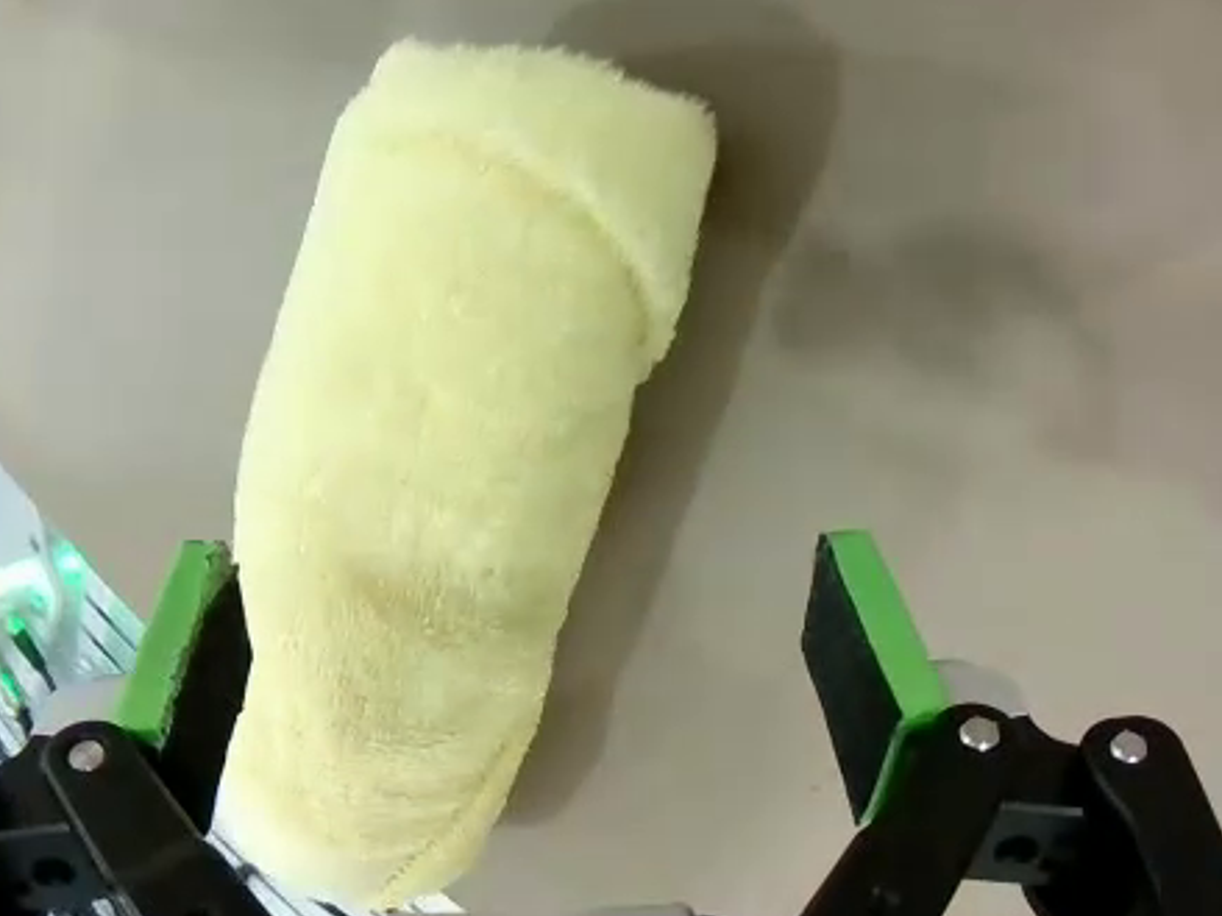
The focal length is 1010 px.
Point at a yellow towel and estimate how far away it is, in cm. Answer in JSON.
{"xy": [485, 296], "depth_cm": 18.5}
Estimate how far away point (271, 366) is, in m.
0.204
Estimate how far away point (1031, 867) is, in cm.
9.2
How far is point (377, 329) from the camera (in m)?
0.189
